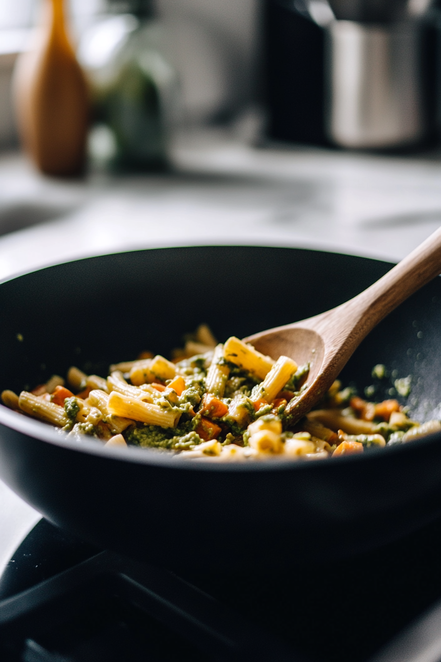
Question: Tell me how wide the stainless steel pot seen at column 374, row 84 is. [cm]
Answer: Approximately 10 cm.

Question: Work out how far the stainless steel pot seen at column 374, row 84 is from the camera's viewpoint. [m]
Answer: Approximately 1.18 m.

